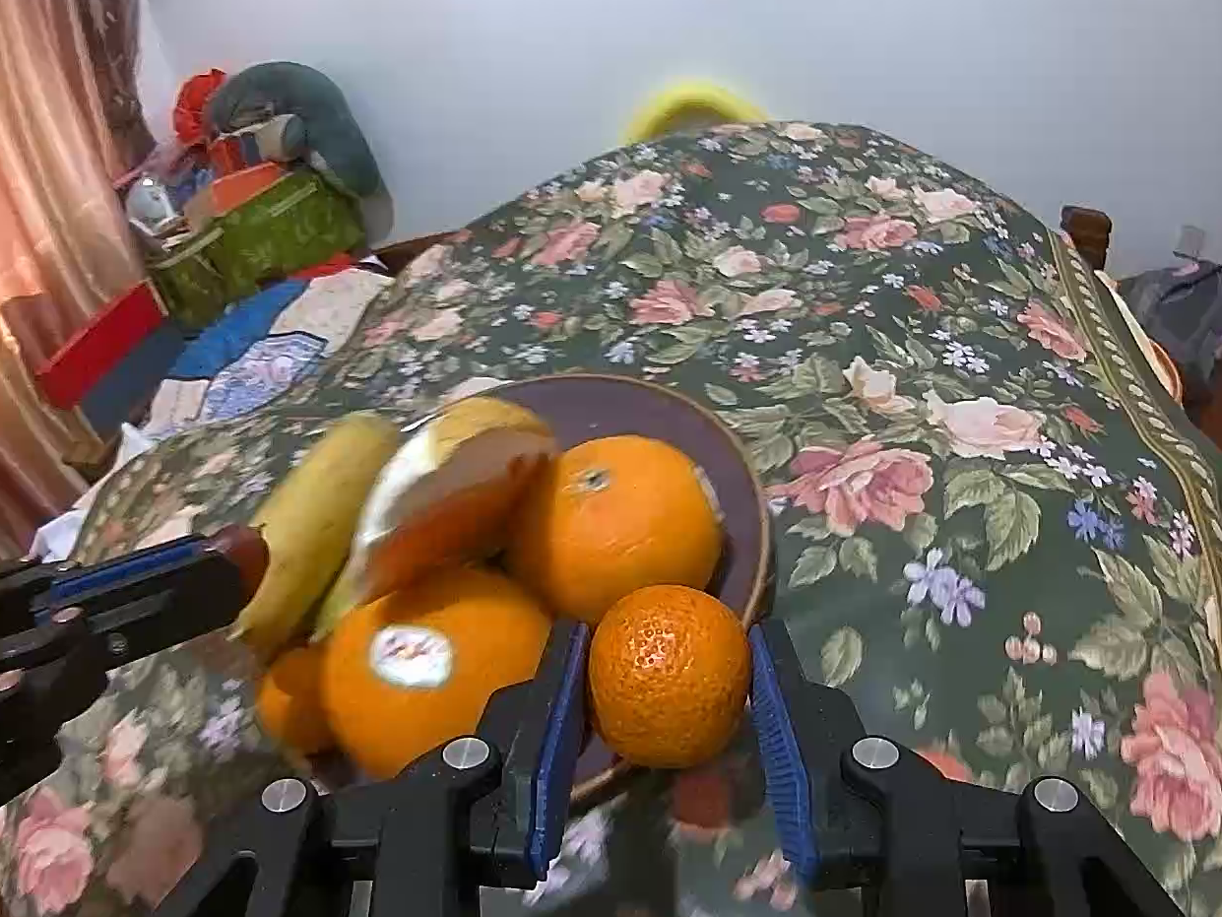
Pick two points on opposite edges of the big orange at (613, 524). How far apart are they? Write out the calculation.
Physical size ≈ 5.9 cm
Edges: (506, 558), (708, 494)
Size in the image = √((708 - 506)² + (558 - 494)²) = 212 px
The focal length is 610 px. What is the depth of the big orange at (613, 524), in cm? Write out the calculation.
Distance = focal length × physical size / size in the image = 610 × 5.9 / 212 = 17.0 cm
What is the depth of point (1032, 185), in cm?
108.0
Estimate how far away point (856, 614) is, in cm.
17.6
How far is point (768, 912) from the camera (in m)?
0.119
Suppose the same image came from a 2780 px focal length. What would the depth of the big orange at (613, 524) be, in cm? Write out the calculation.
Distance = focal length × physical size / size in the image = 2780 × 5.9 / 212 = 77.4 cm
